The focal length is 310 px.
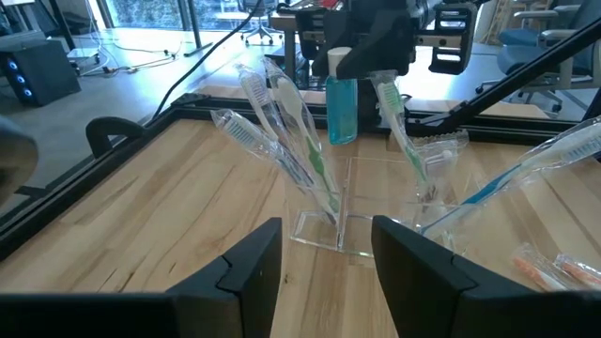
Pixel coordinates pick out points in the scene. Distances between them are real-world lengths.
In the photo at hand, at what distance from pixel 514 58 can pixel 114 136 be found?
238.1 cm

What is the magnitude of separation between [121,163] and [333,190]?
1.152 ft

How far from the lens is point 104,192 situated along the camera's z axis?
1.349 feet

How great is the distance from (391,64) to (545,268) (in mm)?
255

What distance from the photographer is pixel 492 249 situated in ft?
1.059

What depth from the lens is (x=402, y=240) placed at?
83mm

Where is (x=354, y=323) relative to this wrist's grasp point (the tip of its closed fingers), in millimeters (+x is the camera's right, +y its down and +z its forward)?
(34, 111, 150)

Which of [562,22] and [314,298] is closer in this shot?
[314,298]

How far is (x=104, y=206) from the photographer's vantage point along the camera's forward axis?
1.277ft

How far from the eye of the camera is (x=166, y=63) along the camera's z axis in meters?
3.843

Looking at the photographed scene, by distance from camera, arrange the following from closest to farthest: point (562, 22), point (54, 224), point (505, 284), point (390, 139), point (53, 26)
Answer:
point (505, 284) → point (54, 224) → point (390, 139) → point (562, 22) → point (53, 26)

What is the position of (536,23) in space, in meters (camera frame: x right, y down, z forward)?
(1.719, -1.093, 2.207)

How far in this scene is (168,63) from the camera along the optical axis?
384.9 cm

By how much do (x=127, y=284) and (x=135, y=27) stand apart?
5.218 m

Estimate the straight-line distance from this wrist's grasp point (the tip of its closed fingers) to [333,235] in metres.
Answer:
0.241

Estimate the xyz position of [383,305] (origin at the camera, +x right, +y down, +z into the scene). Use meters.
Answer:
(0.073, 0.120, 0.272)

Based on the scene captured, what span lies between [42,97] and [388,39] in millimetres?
3668

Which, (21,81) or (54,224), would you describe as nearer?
(54,224)

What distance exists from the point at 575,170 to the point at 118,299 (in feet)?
1.920

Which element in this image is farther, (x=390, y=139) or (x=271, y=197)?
(x=390, y=139)

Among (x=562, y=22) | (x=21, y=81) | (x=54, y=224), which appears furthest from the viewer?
(x=21, y=81)

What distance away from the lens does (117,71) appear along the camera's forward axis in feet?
11.886

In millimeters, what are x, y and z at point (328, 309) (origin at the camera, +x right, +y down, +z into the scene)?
(23, 123, 270)

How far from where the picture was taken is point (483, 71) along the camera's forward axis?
306.3 cm

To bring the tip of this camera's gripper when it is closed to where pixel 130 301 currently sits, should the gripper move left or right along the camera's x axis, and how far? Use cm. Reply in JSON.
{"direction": "left", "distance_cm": 3.0}

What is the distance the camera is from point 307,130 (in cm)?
25.0

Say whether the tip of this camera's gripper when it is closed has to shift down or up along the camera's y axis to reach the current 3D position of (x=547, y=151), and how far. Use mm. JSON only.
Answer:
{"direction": "up", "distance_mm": 35}
